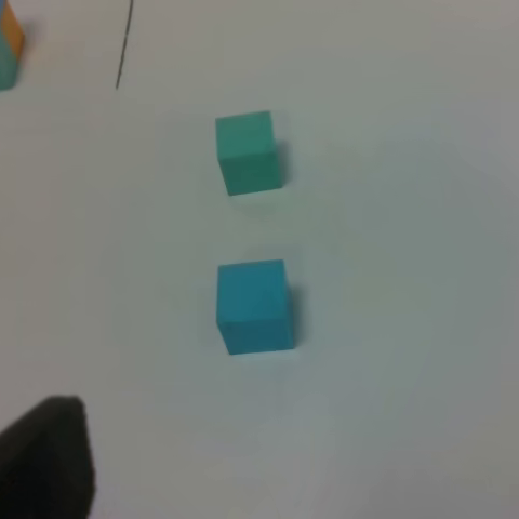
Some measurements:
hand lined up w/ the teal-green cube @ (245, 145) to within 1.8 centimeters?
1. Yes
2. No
2. No
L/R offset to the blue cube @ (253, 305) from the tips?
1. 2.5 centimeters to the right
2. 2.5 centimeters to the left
2. 2.5 centimeters to the left
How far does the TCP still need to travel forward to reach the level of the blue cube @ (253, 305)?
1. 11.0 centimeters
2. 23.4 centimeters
2. 23.4 centimeters
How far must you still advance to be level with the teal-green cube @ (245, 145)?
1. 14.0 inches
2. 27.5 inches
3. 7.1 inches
1. 14.0 inches
